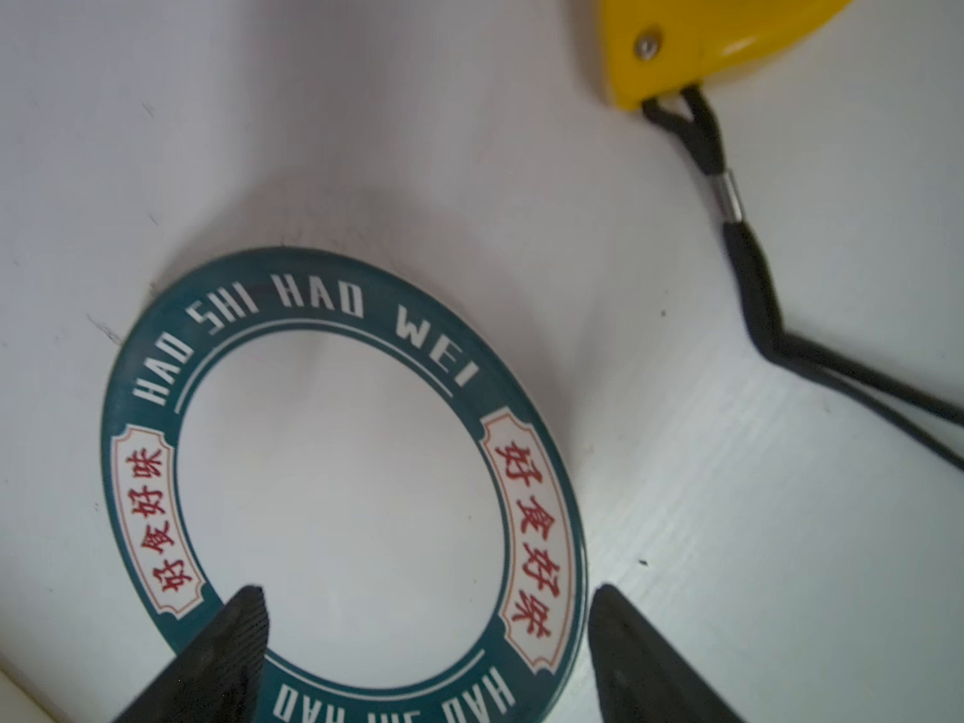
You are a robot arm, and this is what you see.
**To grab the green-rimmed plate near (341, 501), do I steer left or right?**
Left.

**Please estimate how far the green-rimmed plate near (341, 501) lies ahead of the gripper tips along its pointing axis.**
6.0 cm.

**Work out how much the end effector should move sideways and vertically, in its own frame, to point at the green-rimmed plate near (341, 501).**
Left by 3.3 cm, down by 2.9 cm.

